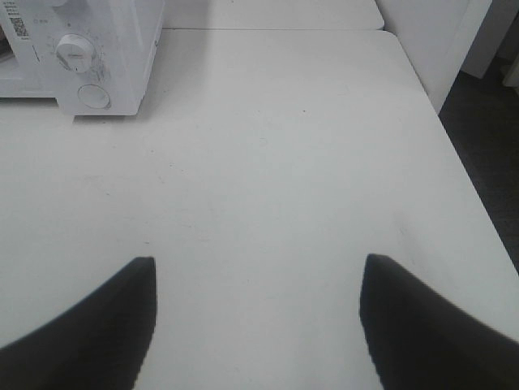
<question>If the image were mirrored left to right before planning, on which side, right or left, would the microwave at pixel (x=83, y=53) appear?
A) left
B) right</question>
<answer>B</answer>
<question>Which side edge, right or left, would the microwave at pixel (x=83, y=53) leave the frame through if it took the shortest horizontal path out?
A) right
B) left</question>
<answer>B</answer>
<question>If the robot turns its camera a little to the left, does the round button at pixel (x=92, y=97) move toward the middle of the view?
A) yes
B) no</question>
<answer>A</answer>
